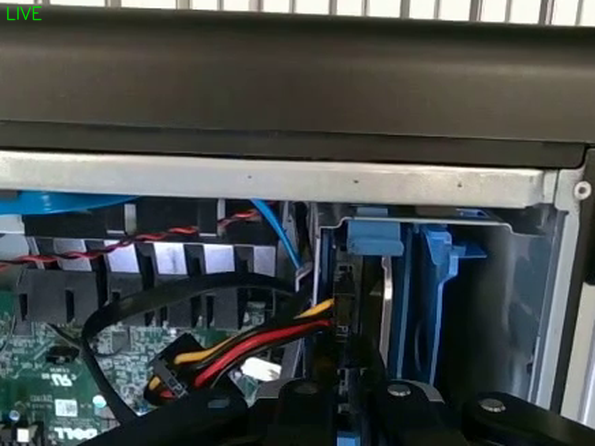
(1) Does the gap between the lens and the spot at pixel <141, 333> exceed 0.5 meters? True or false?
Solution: False.
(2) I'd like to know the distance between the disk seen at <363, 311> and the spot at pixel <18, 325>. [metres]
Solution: 0.240 meters.
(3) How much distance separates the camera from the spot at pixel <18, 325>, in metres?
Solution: 0.319 meters.
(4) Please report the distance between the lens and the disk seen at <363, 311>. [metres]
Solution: 0.171 meters.
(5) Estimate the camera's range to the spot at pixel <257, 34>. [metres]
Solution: 0.136 meters.
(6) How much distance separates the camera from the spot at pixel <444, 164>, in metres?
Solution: 0.142 meters.
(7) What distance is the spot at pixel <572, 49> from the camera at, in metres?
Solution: 0.137 meters.
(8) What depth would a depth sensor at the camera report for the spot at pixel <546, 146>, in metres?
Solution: 0.140 meters.
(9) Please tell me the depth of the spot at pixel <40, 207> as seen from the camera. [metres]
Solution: 0.151 meters.
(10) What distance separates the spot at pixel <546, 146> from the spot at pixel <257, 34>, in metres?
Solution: 0.081 meters.
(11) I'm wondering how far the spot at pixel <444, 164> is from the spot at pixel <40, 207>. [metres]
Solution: 0.112 meters.
